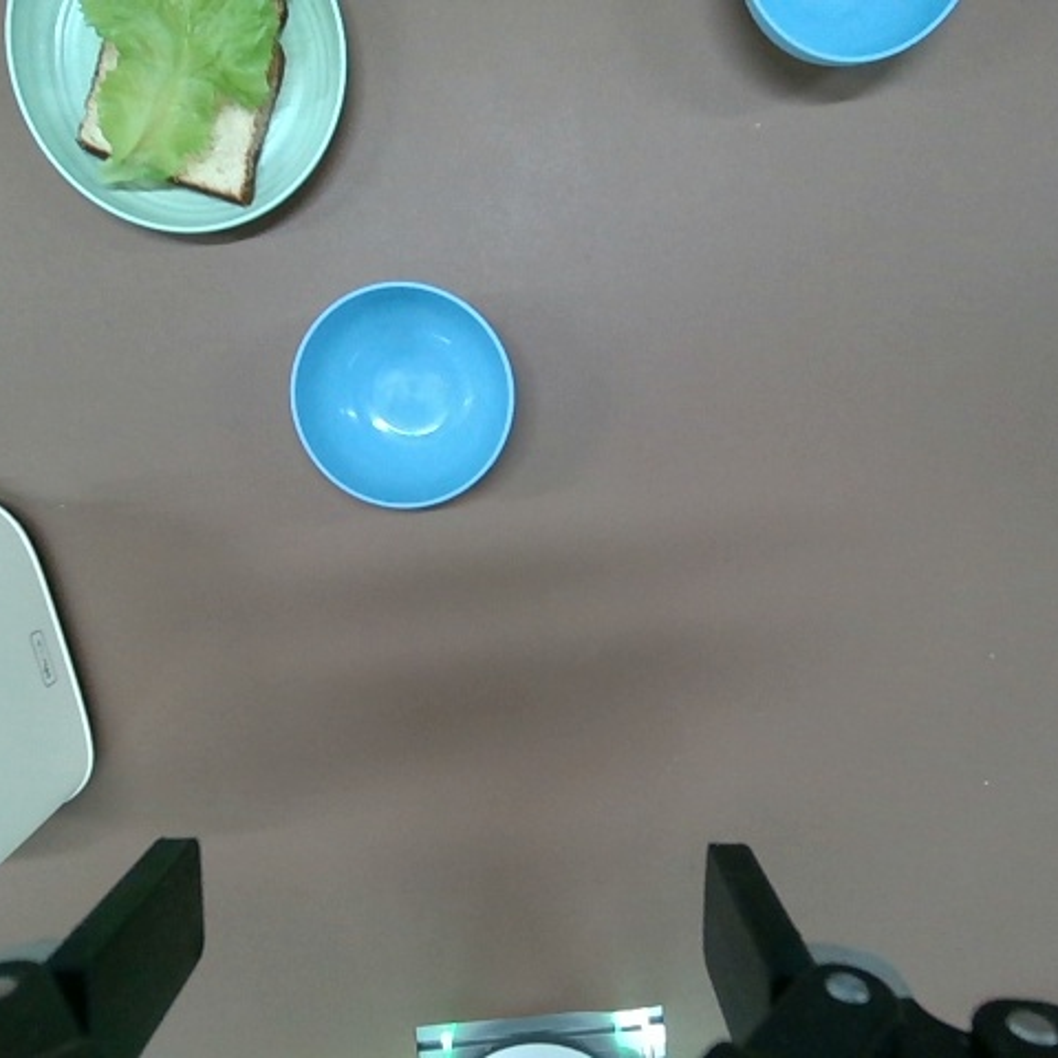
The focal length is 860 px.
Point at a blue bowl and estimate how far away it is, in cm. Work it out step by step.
Location: (400, 384)
Edge pixels: (402, 283), (402, 508)
Size in pixels = 508 - 283 = 225 px
Real size ≈ 13.6 cm
Distance = focal length × real size / size in pixels = 860 × 13.6 / 225 = 52.0 cm
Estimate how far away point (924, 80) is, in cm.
52.6
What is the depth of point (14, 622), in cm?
53.9
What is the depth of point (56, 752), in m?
0.560
